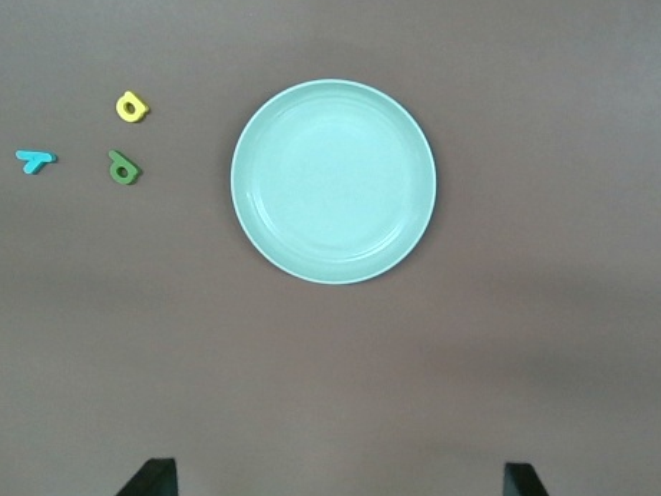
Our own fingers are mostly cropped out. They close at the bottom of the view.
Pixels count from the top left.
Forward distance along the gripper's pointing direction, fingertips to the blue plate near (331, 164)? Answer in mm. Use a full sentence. To be level with the blue plate near (331, 164), the gripper must still advance 407 millimeters.
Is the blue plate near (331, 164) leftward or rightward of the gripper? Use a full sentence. In this image, the blue plate near (331, 164) sits on the gripper's left.
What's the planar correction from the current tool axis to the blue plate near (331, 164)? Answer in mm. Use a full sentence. The alignment correction needed for the blue plate near (331, 164) in gripper coordinates is 35 millimeters to the left and 122 millimeters up.
